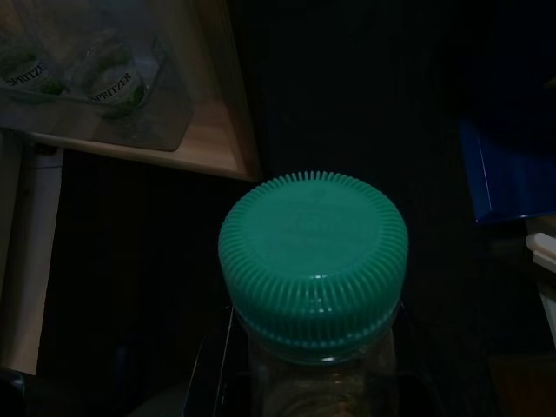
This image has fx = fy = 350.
Checking: how far is the ribbed green cap at pixel 312,260 from my camera right now?
=> 0.061m
Tell me the distance between the camera and the point at 313,161.
=> 0.644m
In this picture, how far from the camera is the point at 464,175?
=> 0.642m
From where this photo was taken, how far away is the point at 209,79?
=> 0.330m
What distance is the point at 433,353 from the camera at?
=> 0.073m
